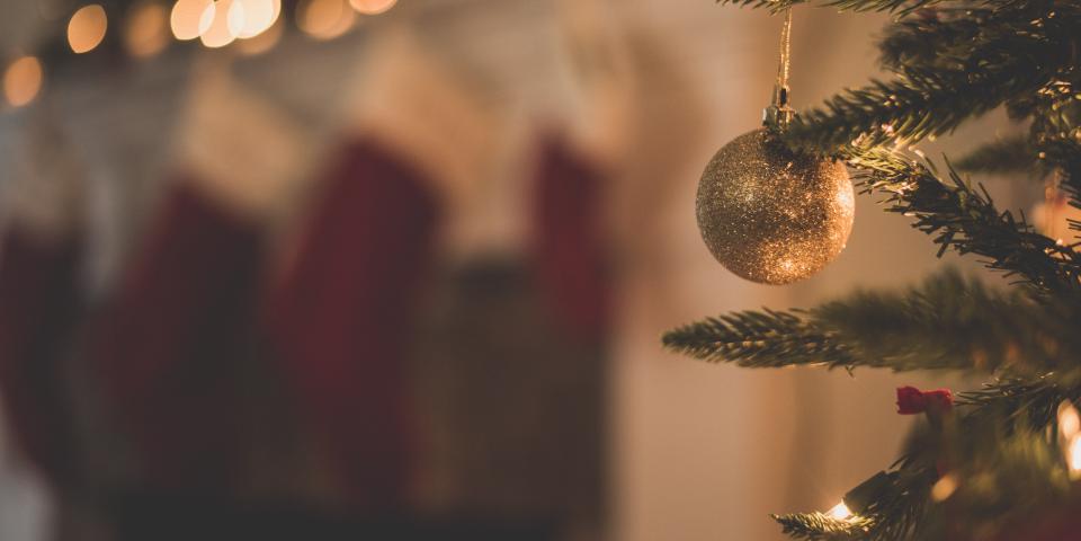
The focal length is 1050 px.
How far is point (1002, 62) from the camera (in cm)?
37.3
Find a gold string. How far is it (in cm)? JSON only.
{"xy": [784, 61], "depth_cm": 41.9}
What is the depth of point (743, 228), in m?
0.396
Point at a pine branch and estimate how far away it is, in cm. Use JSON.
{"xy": [759, 342], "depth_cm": 38.9}
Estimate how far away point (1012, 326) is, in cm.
29.1
